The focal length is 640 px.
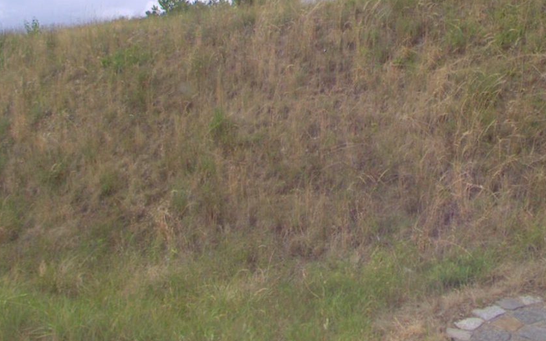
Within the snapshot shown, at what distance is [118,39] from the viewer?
1381cm

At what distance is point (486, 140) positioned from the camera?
6.75m

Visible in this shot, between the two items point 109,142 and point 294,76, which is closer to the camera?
point 294,76

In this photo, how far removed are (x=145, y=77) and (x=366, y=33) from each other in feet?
13.3

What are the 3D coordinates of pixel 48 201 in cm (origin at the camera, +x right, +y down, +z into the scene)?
(-304, 39, 916)

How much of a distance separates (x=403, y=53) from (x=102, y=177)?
4520 millimetres

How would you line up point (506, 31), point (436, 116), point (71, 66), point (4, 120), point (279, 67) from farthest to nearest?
1. point (71, 66)
2. point (4, 120)
3. point (279, 67)
4. point (506, 31)
5. point (436, 116)

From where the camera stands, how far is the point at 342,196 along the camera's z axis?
23.0ft

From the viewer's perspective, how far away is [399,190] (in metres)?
6.65

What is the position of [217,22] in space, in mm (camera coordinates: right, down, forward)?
(-1087, -2846, 12626)

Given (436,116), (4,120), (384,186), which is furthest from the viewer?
(4,120)

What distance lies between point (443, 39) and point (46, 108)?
7653 millimetres

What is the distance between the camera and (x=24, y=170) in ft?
34.2

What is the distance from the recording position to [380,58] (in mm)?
8879

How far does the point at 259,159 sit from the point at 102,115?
13.1ft

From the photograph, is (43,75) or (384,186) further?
(43,75)

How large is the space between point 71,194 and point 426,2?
5.94 m

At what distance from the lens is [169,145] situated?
29.2 ft

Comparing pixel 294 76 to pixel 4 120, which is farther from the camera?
pixel 4 120

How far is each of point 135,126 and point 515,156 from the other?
236 inches

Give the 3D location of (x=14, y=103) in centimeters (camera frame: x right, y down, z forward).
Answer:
(-519, -133, 1338)

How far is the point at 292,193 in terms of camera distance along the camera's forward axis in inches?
291

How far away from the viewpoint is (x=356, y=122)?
26.0ft
